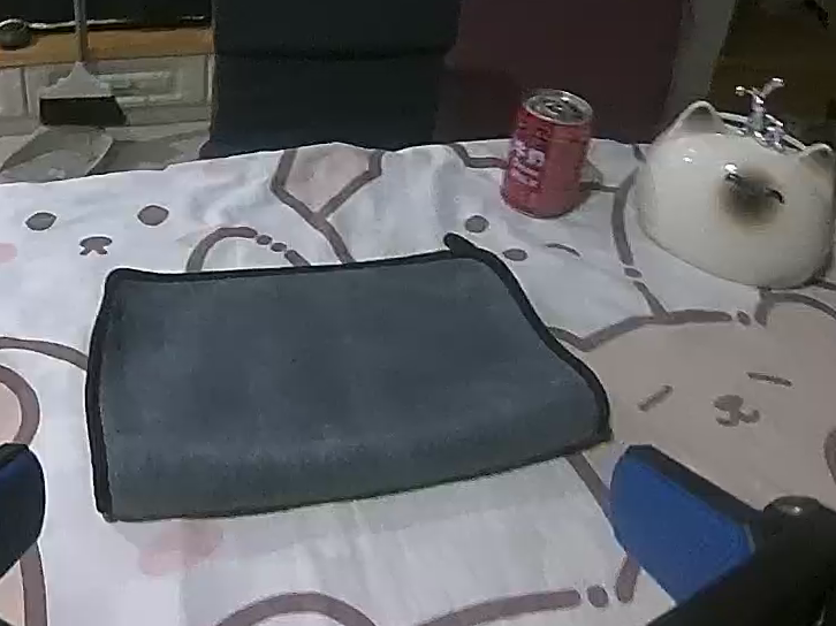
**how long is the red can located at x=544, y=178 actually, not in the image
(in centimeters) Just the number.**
10.2

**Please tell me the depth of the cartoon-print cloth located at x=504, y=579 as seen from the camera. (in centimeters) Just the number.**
41.8

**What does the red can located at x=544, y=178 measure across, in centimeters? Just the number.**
6.2

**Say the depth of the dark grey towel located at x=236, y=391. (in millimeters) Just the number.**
498

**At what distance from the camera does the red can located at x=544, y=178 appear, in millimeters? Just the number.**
670

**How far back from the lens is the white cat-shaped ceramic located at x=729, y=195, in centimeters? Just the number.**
61.2

